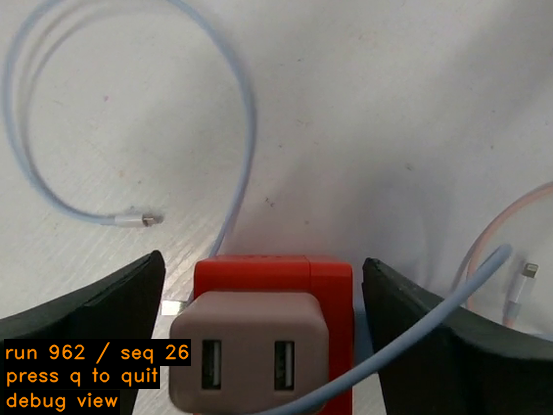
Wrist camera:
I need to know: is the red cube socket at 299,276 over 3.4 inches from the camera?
Yes
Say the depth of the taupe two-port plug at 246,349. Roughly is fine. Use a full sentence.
In camera coordinates, the taupe two-port plug at 246,349 has a depth of 4 inches.
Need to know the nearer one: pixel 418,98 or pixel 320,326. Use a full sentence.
Of pixel 418,98 and pixel 320,326, the shallower in depth is pixel 320,326.
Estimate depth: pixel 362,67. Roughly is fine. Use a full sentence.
Along the camera's viewing axis, pixel 362,67 is 8 inches out.
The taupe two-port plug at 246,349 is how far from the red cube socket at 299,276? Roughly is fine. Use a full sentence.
The estimated distance from the taupe two-port plug at 246,349 to the red cube socket at 299,276 is 2 inches.
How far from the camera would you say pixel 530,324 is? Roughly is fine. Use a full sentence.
In camera coordinates, pixel 530,324 has a depth of 8 inches.
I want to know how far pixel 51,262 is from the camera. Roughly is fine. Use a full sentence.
The camera depth at pixel 51,262 is 8 inches.
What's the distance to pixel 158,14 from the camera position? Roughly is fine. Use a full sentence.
From the lens, pixel 158,14 is about 8 inches away.
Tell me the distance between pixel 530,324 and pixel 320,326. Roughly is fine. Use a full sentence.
Pixel 320,326 lies at a distance from pixel 530,324 of about 6 inches.
